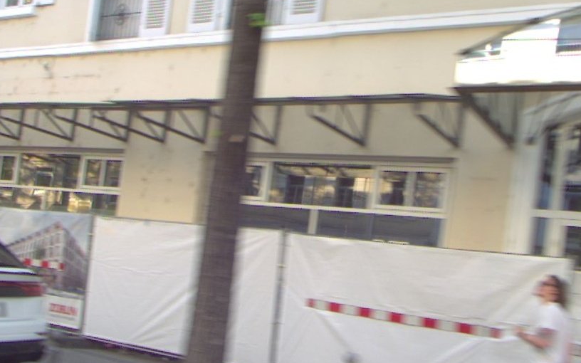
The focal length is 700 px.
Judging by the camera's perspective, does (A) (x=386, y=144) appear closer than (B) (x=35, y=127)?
Yes

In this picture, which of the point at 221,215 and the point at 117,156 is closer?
the point at 221,215

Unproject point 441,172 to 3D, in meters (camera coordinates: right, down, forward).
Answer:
(1.94, -0.09, 9.12)

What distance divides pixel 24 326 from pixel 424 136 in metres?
5.30

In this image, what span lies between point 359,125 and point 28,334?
199 inches

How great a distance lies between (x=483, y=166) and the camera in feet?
28.4

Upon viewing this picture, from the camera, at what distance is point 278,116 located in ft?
33.8

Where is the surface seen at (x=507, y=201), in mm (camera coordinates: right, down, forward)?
(2587, 238, 8460)

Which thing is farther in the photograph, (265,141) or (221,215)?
(265,141)

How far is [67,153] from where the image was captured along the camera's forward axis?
1265cm

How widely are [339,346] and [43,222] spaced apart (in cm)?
563

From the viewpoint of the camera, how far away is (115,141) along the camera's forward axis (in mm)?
11847

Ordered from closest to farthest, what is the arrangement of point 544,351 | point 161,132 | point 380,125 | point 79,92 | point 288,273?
point 544,351, point 288,273, point 380,125, point 161,132, point 79,92

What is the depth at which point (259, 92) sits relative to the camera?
5.38 meters

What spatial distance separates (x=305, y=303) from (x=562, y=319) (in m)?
3.36

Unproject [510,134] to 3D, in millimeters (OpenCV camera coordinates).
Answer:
(2579, -504, 8391)

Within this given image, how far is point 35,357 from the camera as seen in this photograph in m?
6.78

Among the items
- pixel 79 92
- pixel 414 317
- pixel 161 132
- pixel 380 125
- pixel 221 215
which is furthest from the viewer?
pixel 79 92

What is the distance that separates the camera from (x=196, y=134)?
10881 mm

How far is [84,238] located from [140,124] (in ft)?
6.80

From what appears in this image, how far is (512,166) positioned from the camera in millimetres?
8507

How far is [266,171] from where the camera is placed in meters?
10.5

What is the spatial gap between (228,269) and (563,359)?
3.19 metres
